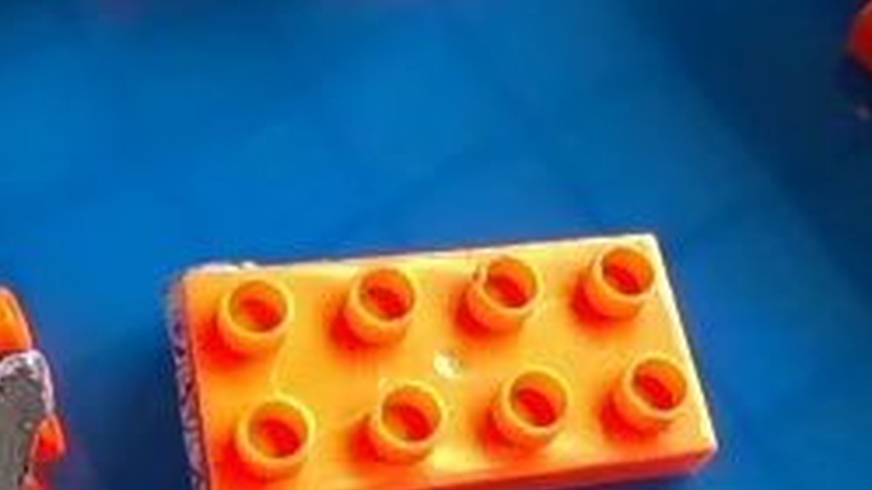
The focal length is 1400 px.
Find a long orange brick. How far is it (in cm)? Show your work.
Pixel: (436, 372)
Endpoints: (185, 413), (686, 329)
Span in pixels = sqrt((686 - 185)^2 + (413 - 329)^2) = 508 px
True span: about 6.2 cm
Depth = focal length * true span / span in pixels = 1400 * 6.2 / 508 = 17.1 cm
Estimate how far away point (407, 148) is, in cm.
19.8
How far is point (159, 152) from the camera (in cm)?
19.9
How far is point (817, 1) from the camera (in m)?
0.204
